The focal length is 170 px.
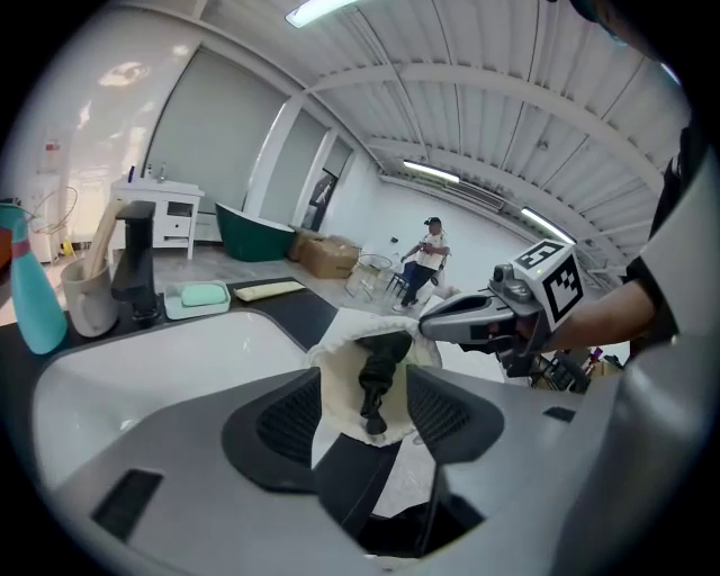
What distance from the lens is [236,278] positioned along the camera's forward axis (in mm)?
1637

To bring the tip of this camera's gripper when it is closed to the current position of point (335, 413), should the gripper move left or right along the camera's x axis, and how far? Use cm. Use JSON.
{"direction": "left", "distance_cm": 4.0}

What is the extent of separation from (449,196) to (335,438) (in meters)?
4.34

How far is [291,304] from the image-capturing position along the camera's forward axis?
399mm

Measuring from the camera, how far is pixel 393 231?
14.462 ft

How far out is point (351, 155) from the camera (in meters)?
3.23

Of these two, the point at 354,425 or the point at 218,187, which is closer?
the point at 354,425

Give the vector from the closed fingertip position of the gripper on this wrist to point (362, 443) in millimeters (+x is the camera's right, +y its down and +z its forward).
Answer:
(-4, 150, 62)

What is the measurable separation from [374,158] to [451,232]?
2.56 metres

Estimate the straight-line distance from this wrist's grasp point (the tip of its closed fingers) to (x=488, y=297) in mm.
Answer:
178

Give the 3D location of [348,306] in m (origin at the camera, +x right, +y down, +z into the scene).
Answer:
(-0.151, 0.262, 2.210)

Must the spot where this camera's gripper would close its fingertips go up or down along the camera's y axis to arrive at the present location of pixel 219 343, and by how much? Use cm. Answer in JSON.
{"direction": "down", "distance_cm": 5.3}

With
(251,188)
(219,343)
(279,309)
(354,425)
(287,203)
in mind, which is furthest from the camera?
(287,203)

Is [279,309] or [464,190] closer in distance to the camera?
[279,309]

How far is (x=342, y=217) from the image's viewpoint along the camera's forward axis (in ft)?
12.99

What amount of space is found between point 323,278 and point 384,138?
3.01 metres

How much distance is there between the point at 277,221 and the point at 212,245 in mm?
1218

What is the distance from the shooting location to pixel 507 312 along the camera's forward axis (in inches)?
5.79

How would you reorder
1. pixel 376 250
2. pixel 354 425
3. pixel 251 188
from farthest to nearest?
pixel 376 250 > pixel 251 188 > pixel 354 425

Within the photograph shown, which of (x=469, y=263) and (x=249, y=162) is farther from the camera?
(x=469, y=263)

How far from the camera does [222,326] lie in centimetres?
26.3

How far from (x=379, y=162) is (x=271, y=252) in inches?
130.65

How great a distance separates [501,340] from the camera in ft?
0.51

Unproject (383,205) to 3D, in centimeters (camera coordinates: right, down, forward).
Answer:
(65.1, -227.3, 442.3)

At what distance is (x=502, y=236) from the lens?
3.15 meters

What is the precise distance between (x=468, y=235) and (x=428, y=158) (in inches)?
81.23

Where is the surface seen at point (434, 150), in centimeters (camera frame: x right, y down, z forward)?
(132.6, -241.7, 236.3)
